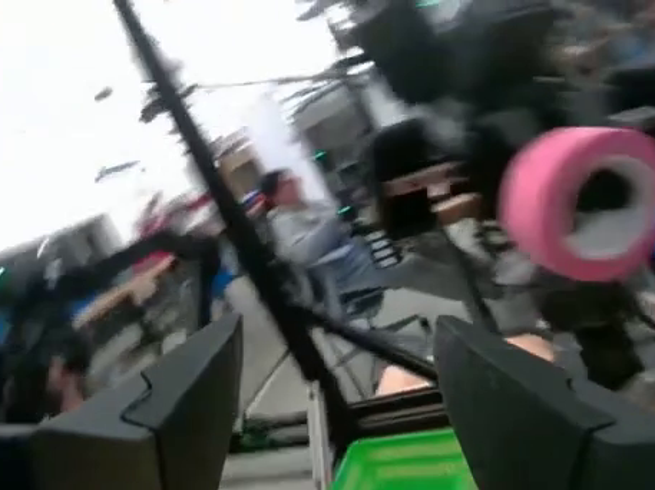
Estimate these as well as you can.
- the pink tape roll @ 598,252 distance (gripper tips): 14 centimetres
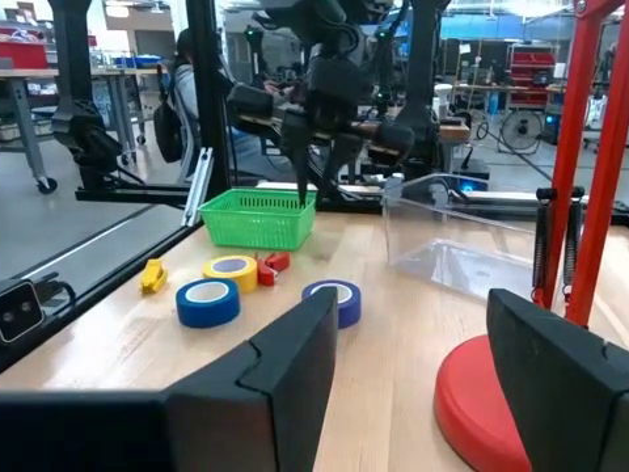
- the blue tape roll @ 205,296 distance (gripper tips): 37 centimetres
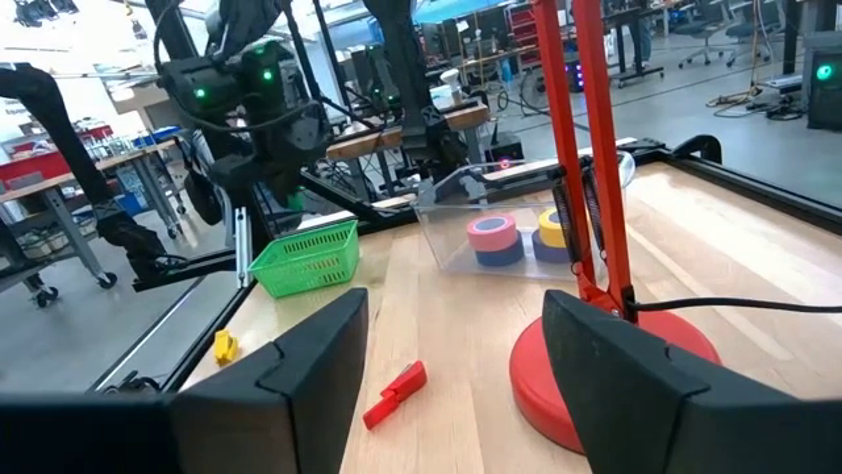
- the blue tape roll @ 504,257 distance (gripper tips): 40 centimetres
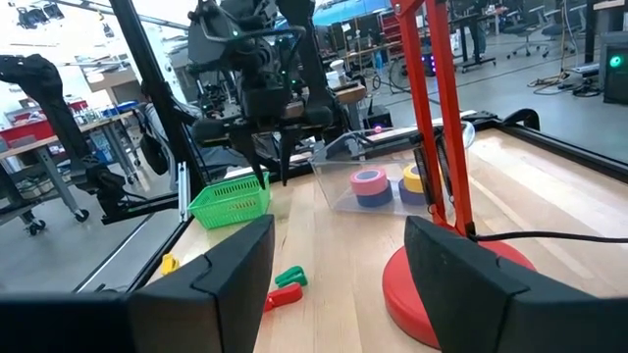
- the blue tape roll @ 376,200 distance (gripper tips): 40 centimetres
